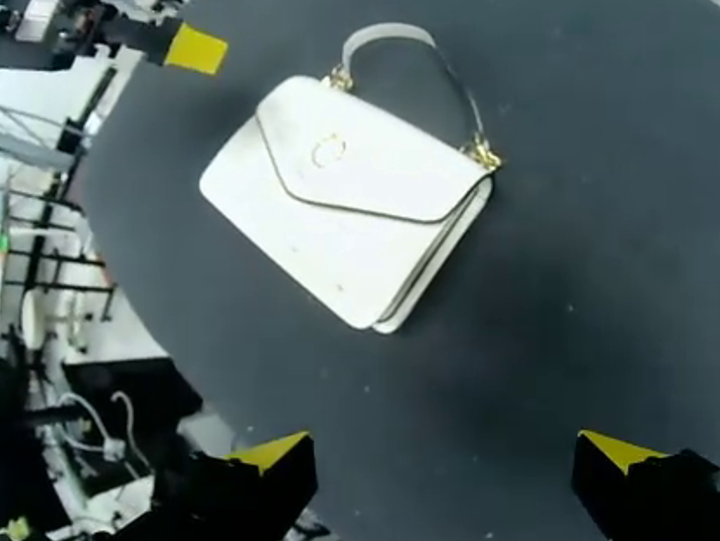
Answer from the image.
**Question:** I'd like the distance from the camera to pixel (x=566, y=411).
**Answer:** 213 mm

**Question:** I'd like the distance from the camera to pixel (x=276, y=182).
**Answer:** 265 mm

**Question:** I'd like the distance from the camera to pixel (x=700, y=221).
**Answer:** 188 mm

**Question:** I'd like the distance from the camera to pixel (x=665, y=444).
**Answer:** 177 mm

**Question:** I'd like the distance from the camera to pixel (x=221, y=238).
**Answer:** 351 mm

